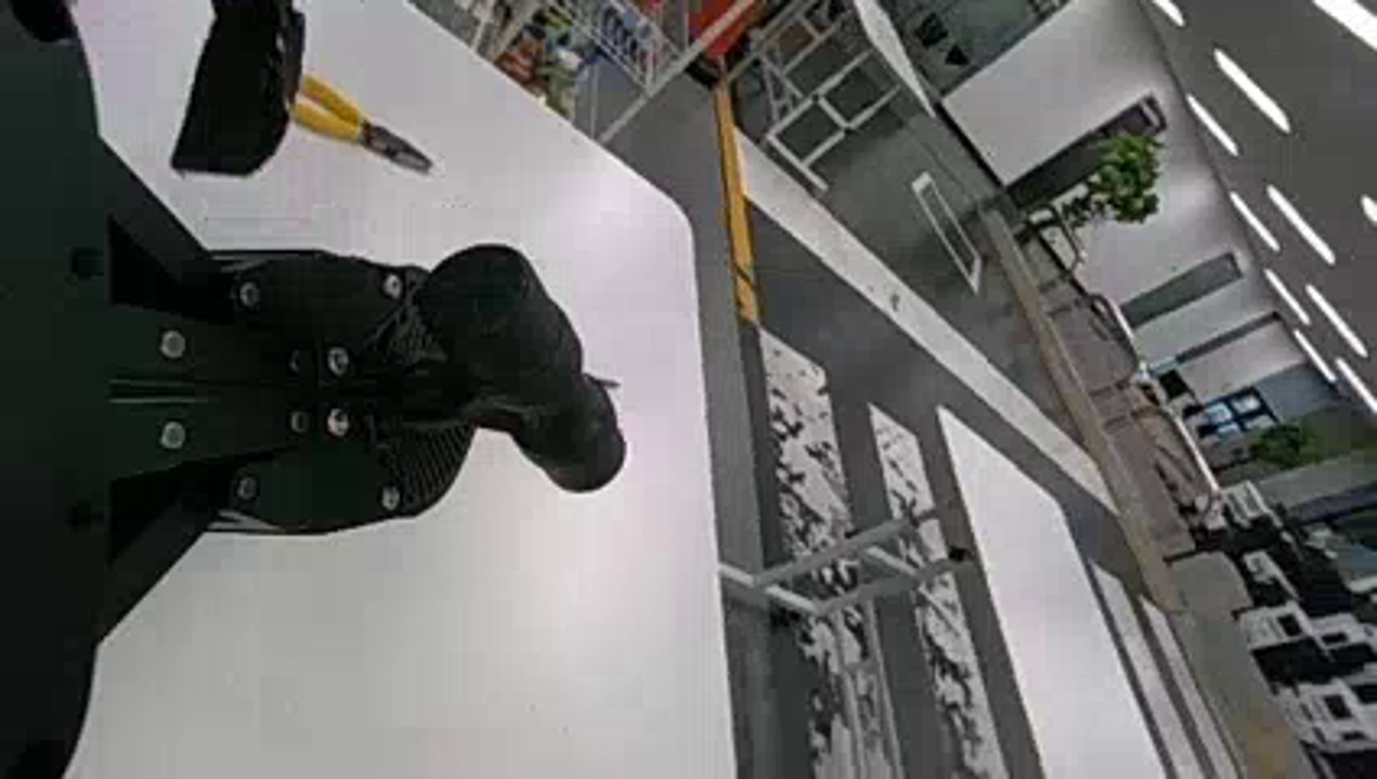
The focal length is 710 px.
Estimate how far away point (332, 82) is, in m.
0.605
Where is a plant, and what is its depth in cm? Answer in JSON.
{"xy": [1115, 199], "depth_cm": 771.2}
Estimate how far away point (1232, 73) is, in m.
6.197
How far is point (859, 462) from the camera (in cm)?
274.4
